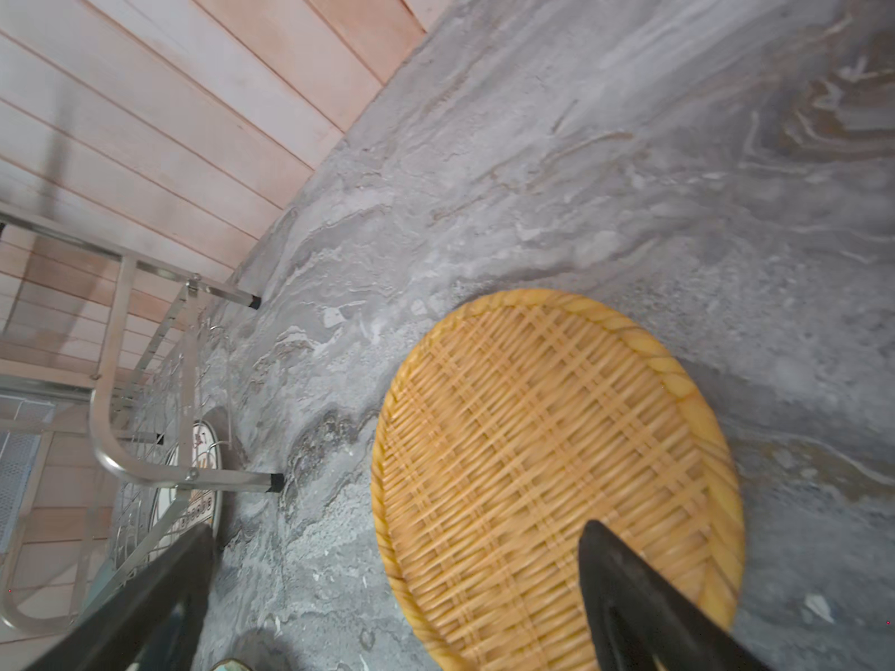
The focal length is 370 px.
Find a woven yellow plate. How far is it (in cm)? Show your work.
Location: (549, 425)
Edge pixels: (376, 529), (720, 431)
Span in the image = √((720 − 376)² + (529 − 431)²) = 358 px
Actual span ≈ 18.1 cm
Depth = focal length × actual span / span in the image = 370 × 18.1 / 358 = 18.7 cm
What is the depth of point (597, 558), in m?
0.090
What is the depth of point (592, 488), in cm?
16.9
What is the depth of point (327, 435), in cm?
33.0
